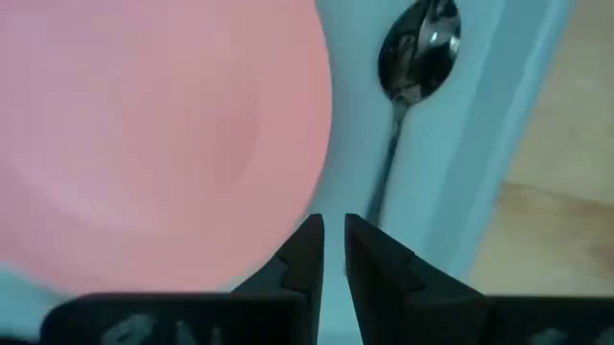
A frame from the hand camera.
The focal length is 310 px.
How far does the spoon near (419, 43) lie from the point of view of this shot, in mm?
around 150 mm
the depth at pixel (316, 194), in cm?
around 18.3 cm
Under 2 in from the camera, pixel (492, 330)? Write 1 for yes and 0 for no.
1
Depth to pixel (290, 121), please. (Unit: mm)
around 169 mm
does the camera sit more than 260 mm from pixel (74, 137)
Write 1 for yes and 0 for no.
0
